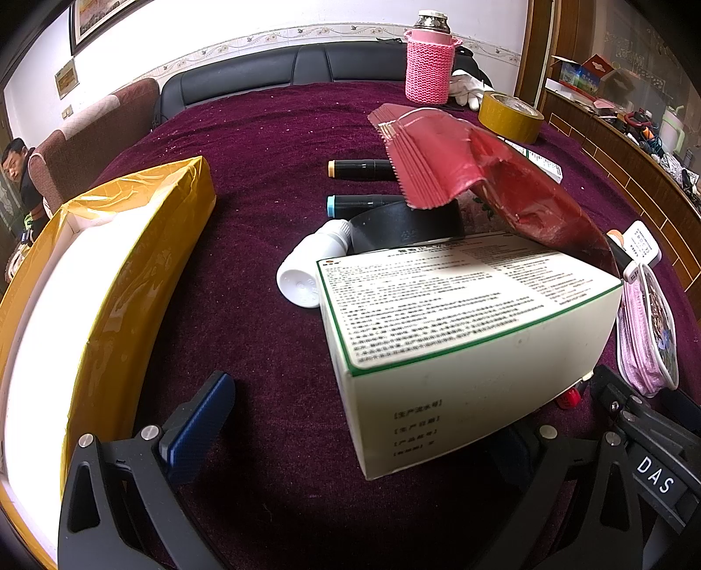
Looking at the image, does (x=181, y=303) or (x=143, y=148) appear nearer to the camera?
(x=181, y=303)

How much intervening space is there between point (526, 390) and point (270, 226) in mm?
155

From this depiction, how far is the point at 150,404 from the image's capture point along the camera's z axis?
0.306 ft

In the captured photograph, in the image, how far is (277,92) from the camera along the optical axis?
1.327 feet

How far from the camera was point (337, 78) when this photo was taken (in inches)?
39.09

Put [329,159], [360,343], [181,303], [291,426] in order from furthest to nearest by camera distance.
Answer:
[329,159] > [181,303] > [291,426] > [360,343]

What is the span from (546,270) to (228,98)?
64.7 centimetres

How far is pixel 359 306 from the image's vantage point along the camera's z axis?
0.207 feet

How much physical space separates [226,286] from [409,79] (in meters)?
0.422

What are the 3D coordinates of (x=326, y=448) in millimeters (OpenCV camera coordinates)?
(-9, 57, 88)

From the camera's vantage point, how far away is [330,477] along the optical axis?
3.20 inches

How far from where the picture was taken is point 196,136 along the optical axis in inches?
11.30

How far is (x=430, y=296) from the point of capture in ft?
0.209

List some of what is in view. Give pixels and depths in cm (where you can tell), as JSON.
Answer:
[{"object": "yellow box", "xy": [145, 246]}, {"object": "white bottle", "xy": [313, 268]}, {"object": "red foil bag", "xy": [482, 176], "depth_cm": 5.4}, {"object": "maroon cloth", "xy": [263, 132], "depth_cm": 26.5}, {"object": "black tape roll", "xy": [408, 226], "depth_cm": 8.9}, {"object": "white carton", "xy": [465, 333], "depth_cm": 5.1}]

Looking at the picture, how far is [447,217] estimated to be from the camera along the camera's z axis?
8.8cm

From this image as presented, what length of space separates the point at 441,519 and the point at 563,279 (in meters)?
0.092

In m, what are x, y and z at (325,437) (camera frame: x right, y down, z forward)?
(-0.009, 0.053, 0.091)

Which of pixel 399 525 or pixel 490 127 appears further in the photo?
pixel 490 127
